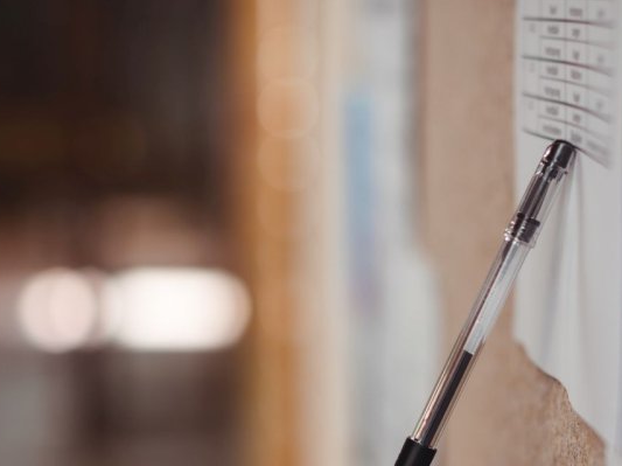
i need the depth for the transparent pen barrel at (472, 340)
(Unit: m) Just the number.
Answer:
0.675
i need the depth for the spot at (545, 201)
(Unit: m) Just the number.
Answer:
0.666
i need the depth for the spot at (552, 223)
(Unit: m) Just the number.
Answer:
0.671
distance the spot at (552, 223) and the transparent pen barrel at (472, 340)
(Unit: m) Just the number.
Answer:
0.048
